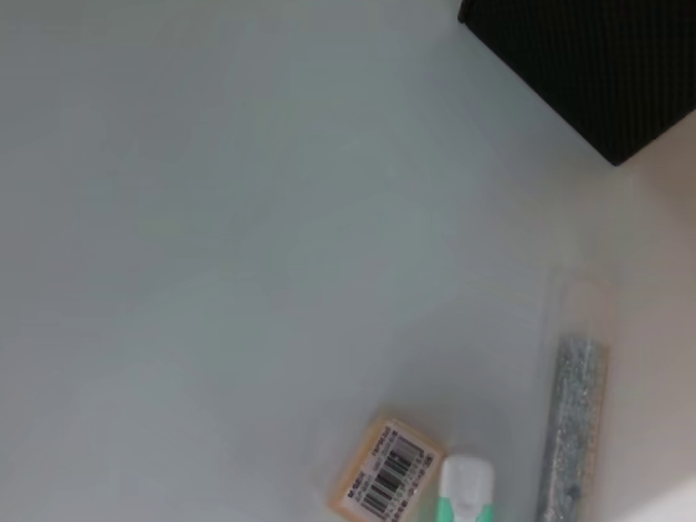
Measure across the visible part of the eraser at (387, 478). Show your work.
True span ≈ 2.1 cm
Edges: (353, 458), (418, 497)
Apparent span = sqrt((418 - 353)^2 + (497 - 458)^2) = 76 px
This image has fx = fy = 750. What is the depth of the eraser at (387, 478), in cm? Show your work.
Distance = focal length * true span / apparent span = 750 * 2.1 / 76 = 20.7 cm
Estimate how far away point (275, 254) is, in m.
0.239
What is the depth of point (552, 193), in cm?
23.9
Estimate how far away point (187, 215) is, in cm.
24.2
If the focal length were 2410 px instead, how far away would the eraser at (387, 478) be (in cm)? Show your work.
Distance = focal length * true span / apparent span = 2410 * 2.1 / 76 = 66.6 cm
